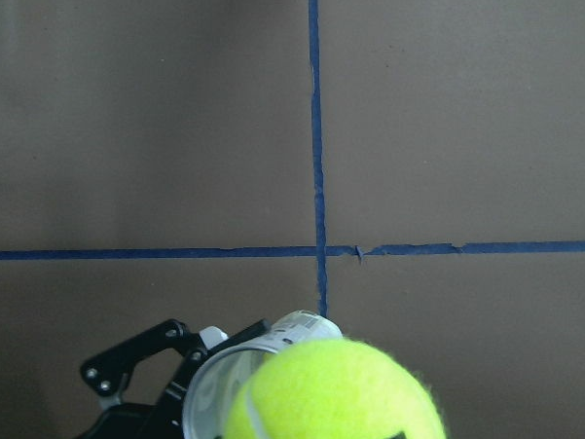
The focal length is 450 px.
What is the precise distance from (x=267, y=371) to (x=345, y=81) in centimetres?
36.9

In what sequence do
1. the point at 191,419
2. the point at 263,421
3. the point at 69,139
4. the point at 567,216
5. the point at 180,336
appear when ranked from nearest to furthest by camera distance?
1. the point at 263,421
2. the point at 191,419
3. the point at 180,336
4. the point at 567,216
5. the point at 69,139

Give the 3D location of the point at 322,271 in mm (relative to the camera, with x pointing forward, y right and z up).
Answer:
(450, 30, -51)

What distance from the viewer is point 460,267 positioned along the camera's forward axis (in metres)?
0.43

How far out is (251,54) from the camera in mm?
481

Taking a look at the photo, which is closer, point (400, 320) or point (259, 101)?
point (400, 320)

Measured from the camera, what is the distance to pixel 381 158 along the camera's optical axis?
451 mm

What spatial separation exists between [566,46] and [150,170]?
1.439 ft

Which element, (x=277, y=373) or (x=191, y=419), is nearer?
(x=277, y=373)

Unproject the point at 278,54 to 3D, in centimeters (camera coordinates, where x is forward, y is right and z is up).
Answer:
(47.6, -1.5, 17.6)

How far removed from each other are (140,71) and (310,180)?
0.23 m

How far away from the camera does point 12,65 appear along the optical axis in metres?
0.52

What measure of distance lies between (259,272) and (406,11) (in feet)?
1.01

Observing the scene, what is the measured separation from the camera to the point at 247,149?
0.47 m

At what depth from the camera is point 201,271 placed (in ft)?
1.53

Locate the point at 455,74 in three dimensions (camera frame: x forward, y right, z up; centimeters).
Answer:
(44.7, 16.2, 14.5)

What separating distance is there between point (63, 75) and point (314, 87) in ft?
0.95

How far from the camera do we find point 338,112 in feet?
1.51

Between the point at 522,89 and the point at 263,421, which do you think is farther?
the point at 522,89

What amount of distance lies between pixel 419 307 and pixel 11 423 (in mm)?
447

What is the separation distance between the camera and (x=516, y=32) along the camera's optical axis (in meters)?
0.44

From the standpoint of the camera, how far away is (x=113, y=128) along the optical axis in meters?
0.50

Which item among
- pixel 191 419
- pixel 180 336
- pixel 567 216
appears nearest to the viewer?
pixel 191 419
